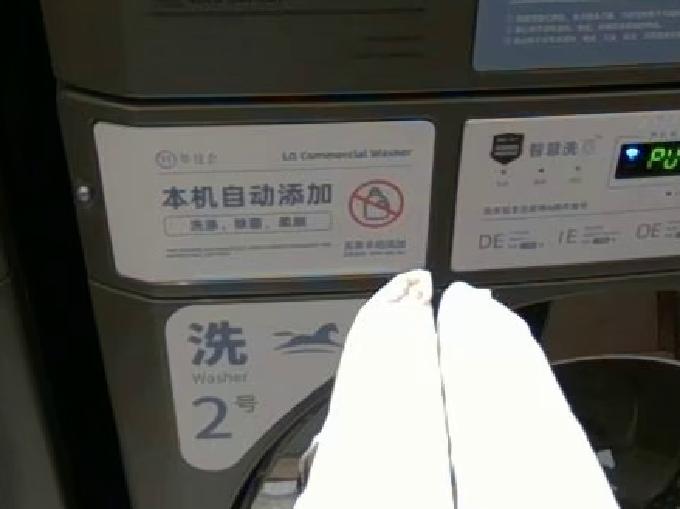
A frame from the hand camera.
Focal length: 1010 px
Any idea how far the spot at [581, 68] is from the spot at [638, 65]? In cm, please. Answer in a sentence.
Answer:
I'd say 3 cm.
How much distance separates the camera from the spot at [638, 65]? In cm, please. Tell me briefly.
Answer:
Roughly 57 cm from the viewpoint.
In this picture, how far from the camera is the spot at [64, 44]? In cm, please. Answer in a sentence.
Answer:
It's roughly 55 cm from the lens.
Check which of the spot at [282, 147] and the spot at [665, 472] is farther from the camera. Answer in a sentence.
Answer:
The spot at [665, 472] is deeper.
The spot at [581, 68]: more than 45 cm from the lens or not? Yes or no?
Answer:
Yes.
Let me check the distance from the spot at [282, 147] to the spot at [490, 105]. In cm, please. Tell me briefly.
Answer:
~12 cm
